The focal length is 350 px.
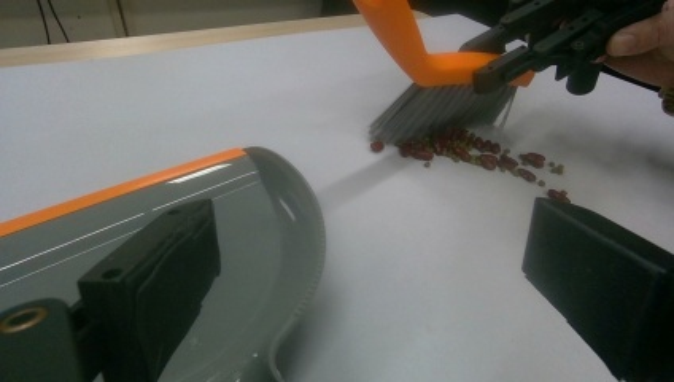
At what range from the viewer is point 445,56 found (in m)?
0.244

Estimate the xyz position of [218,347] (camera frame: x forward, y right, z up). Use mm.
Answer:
(148, -51, -67)

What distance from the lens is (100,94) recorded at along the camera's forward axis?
280 millimetres

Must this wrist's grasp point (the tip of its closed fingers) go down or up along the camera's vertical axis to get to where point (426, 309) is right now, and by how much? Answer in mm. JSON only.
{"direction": "down", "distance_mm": 55}

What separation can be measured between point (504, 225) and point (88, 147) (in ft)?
0.953

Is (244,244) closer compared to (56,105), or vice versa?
(244,244)

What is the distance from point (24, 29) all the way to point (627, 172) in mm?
1492

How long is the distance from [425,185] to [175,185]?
17.1cm

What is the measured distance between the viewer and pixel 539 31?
0.265 m

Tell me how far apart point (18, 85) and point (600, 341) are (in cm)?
38.4

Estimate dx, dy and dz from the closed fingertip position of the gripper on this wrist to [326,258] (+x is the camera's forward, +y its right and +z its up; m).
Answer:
(0.083, -0.016, -0.031)

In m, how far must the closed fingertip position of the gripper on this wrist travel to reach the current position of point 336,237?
0.097

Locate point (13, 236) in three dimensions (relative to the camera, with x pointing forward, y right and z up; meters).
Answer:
(0.167, -0.158, -0.022)

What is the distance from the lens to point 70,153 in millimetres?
226

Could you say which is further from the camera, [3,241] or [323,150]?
[323,150]

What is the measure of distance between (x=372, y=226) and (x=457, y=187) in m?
0.084

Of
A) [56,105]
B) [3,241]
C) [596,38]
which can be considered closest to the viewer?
[3,241]

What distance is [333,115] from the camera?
0.311 m

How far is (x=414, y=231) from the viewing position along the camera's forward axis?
221 millimetres

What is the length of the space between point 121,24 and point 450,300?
150.1 cm

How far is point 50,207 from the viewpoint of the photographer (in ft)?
0.605

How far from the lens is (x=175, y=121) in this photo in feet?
0.882

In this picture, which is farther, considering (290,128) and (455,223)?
(290,128)

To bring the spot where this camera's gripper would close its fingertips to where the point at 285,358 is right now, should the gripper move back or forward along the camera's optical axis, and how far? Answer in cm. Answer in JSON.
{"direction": "forward", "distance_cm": 3.9}

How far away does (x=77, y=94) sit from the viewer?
275mm

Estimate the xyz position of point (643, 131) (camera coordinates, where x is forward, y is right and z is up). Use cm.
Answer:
(38.7, 34.5, 6.8)

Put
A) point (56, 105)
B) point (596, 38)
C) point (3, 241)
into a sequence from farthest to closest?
point (56, 105) → point (596, 38) → point (3, 241)
